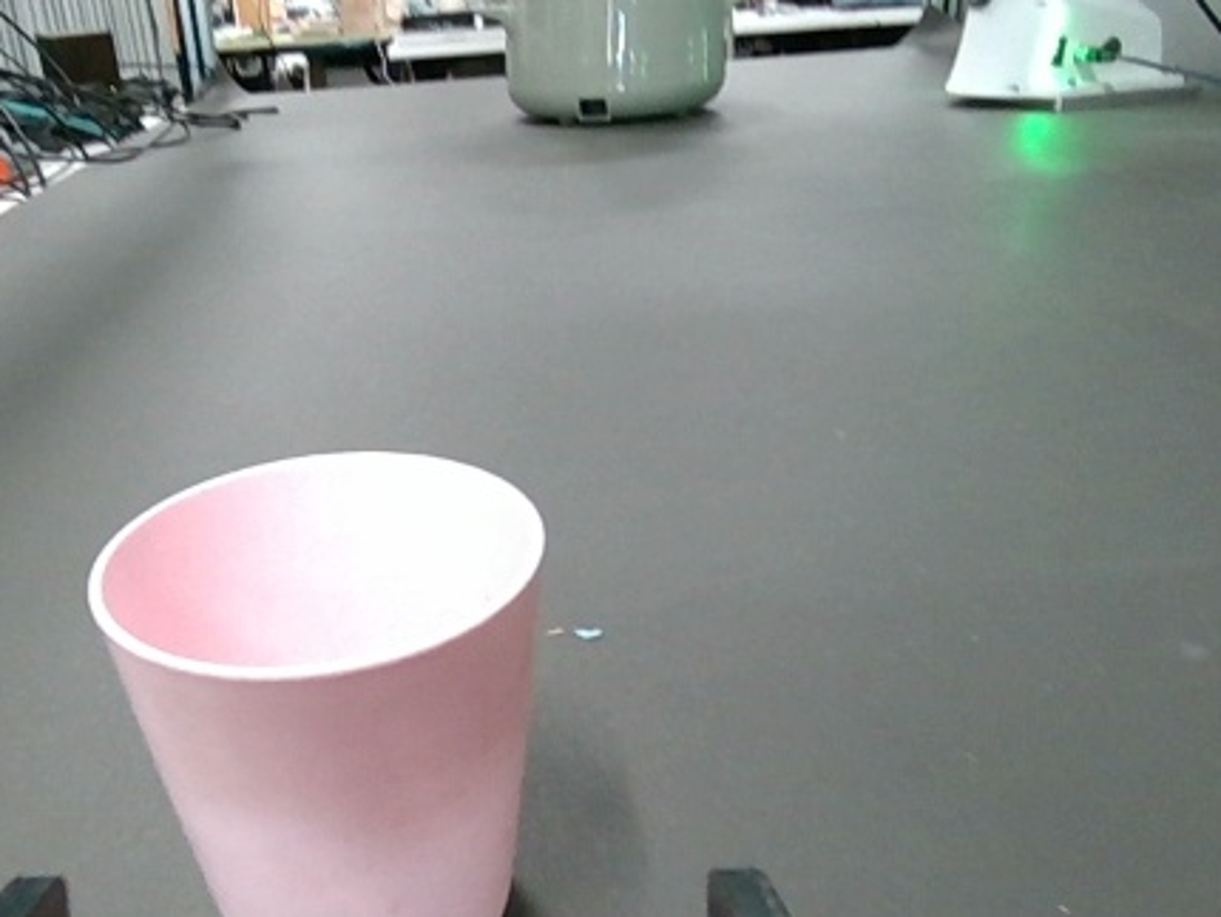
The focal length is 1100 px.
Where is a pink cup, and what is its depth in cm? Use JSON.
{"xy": [322, 620], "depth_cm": 22.4}
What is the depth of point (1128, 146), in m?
0.870
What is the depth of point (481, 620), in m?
0.160
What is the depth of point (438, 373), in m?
0.503
